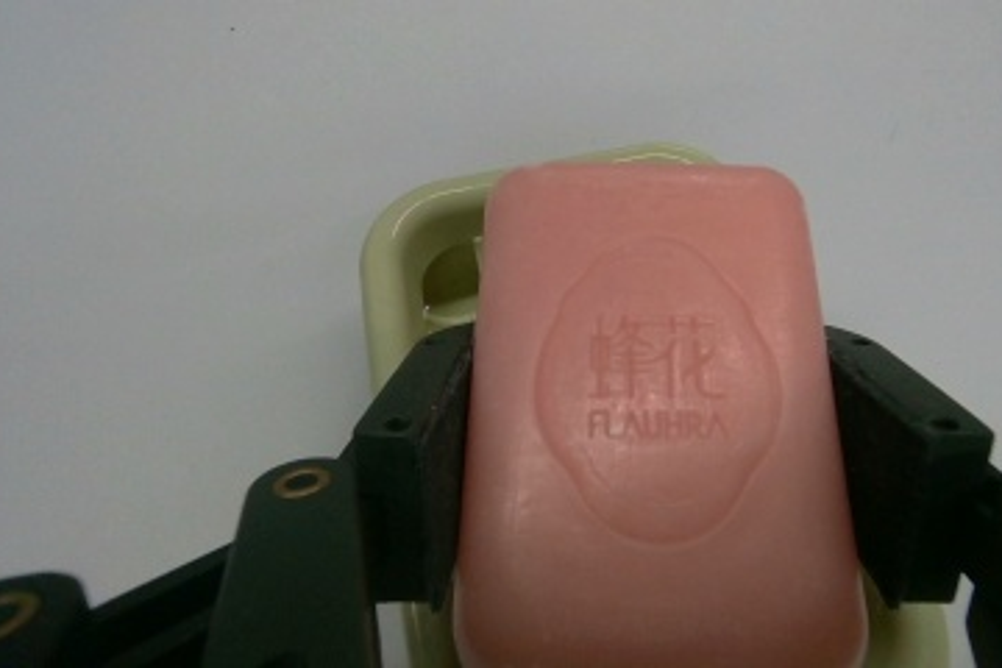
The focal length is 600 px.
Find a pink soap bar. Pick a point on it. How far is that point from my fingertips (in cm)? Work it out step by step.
Where the fingertips would meet: pixel (631, 368), depth: about 11.2 cm
Pink soap bar: pixel (661, 544), depth: about 6.6 cm
Forward = object depth - fingertip depth = 6.6 - 11.2 = -4.6 cm
Right of the fingertips: about -0.1 cm
Down from the fingertips: about 1.7 cm
Straight-line distance = sqrt(forward^2 + right^2 + down^2) = sqrt((-4.6)^2 + (-0.1)^2 + 1.7^2) = 4.9 cm
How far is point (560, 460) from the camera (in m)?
0.070
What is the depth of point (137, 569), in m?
0.124
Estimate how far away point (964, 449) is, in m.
0.064
